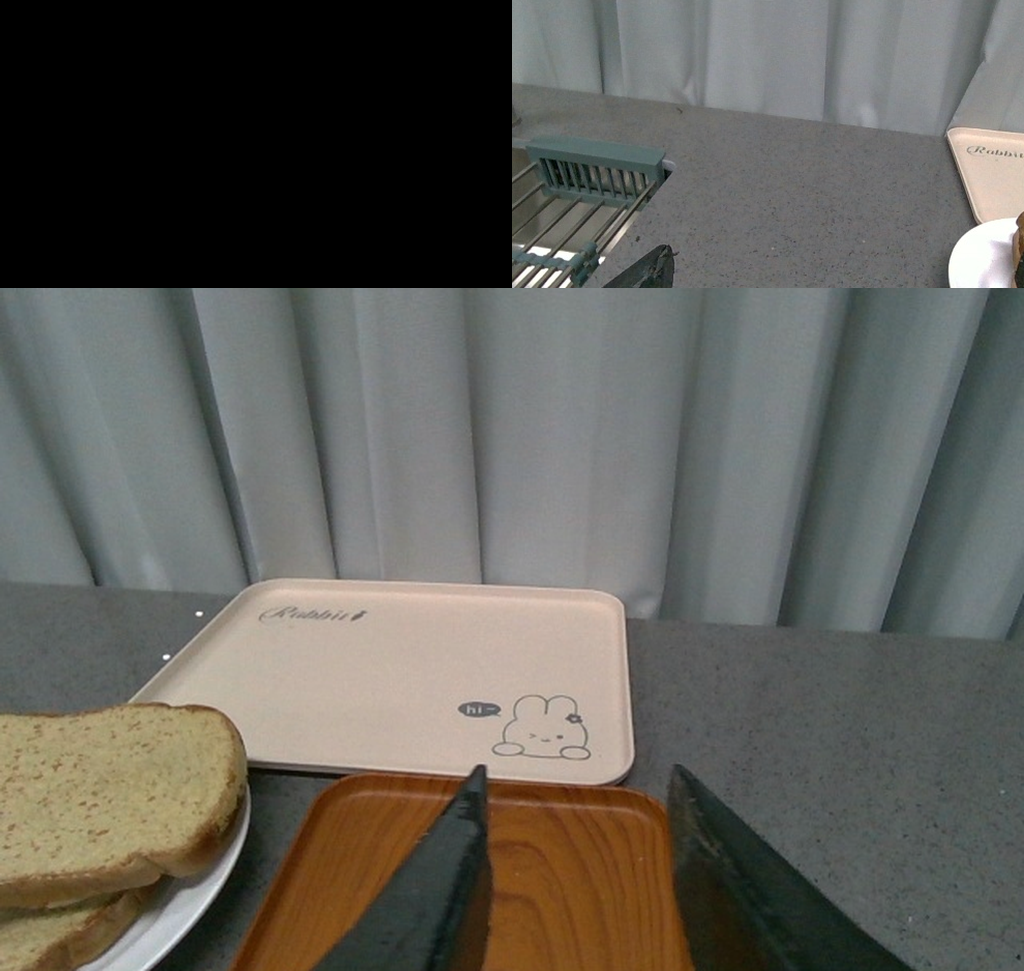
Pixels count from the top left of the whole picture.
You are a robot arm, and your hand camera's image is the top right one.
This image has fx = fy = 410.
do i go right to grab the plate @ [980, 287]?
yes
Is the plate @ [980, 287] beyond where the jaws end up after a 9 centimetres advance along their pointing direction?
yes
